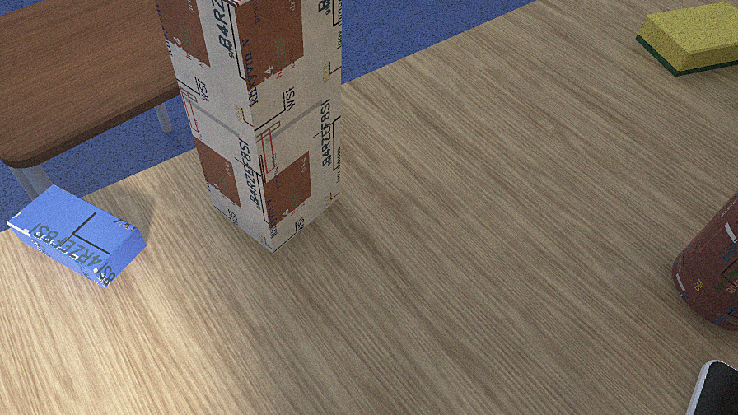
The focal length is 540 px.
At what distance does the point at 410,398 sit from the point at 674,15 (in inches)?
20.53

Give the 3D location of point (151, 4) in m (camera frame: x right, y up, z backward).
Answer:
(-0.463, 0.432, -1.141)

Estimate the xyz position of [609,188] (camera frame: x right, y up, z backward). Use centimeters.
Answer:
(21.1, 1.6, -47.2)

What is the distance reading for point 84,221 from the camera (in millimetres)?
393

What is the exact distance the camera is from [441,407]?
0.35m

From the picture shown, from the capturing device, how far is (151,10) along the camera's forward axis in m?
1.13

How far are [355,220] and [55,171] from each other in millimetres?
1305

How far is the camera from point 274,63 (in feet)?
0.96

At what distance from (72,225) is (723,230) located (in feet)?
1.48

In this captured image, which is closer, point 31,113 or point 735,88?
point 735,88

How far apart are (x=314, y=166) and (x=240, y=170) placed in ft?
0.18

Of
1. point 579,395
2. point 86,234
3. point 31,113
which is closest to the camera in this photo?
point 579,395

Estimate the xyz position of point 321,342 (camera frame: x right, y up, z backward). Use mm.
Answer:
(-33, -93, -370)

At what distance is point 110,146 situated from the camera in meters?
1.51

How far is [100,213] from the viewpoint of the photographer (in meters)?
0.40

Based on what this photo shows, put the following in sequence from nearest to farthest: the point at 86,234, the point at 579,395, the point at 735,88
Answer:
the point at 579,395 → the point at 86,234 → the point at 735,88

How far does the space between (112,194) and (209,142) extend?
0.13 meters

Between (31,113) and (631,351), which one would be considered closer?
(631,351)

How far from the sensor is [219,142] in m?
0.35

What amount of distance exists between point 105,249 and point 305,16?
220mm

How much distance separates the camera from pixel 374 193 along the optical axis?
456 millimetres

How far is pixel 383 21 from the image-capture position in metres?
1.96

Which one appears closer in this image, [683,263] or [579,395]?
[579,395]
